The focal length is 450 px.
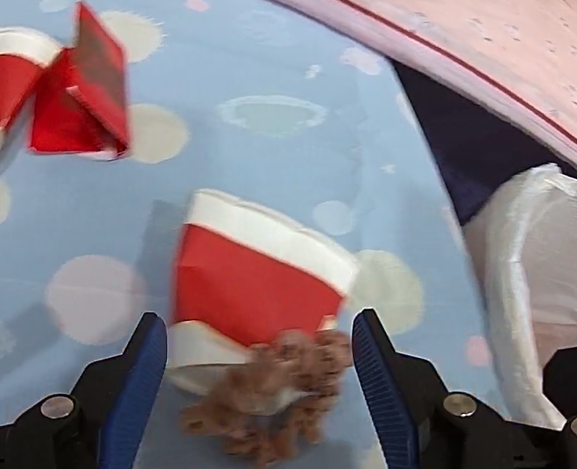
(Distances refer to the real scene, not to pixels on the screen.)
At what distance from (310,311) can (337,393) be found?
40 mm

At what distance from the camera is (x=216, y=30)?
1.015 ft

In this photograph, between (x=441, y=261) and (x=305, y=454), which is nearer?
(x=305, y=454)

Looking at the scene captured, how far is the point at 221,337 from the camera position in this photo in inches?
6.59

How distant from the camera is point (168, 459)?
0.565 feet

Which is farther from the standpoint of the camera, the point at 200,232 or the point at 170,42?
the point at 170,42

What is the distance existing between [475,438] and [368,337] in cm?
4.4

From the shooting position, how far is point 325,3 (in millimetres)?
337

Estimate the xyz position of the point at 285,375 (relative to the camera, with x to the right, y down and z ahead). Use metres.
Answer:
(-0.001, 0.048, 0.148)

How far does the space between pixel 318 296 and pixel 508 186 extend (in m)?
0.188

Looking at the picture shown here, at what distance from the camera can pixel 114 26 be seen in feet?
0.924

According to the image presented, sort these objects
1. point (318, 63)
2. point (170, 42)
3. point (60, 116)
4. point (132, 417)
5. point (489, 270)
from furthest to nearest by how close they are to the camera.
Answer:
point (318, 63), point (170, 42), point (489, 270), point (60, 116), point (132, 417)

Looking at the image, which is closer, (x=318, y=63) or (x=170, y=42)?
(x=170, y=42)

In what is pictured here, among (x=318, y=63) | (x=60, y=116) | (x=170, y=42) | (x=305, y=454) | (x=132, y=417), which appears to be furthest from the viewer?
(x=318, y=63)

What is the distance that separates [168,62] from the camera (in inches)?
10.99

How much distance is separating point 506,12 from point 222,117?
39.4 centimetres

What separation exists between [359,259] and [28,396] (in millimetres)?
185

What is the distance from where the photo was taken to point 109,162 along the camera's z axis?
0.758 ft

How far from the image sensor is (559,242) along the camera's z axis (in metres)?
0.381

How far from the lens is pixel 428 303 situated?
24.8 cm

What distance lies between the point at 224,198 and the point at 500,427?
159 millimetres

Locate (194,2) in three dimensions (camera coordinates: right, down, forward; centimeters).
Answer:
(-7.4, -18.6, 31.9)

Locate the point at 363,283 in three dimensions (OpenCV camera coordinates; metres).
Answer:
(0.041, 0.027, 0.242)
